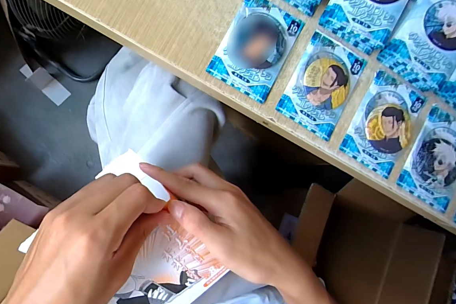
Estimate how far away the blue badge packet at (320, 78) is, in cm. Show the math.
Endpoints: (342, 45), (301, 126)
Real span ≈ 9.8 cm
Apparent span = sqrt((342 - 301)^2 + (126 - 45)^2) = 91 px
Focal length ≈ 260 px
Distance = focal length * real span / apparent span = 260 * 9.8 / 91 = 28.0 cm
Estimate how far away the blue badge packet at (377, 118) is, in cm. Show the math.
Endpoints: (405, 83), (363, 165)
Real span ≈ 10.2 cm
Apparent span = sqrt((405 - 363)^2 + (165 - 83)^2) = 92 px
Distance = focal length * real span / apparent span = 260 * 10.2 / 92 = 28.8 cm
